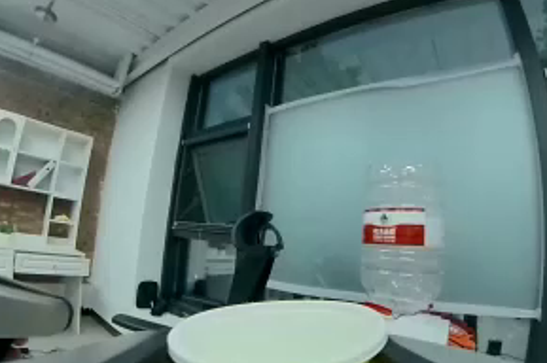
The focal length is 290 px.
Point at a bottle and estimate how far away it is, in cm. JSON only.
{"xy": [404, 222], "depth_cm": 69.4}
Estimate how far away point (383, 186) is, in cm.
74.8
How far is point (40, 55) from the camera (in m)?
1.956
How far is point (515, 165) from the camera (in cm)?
105.6
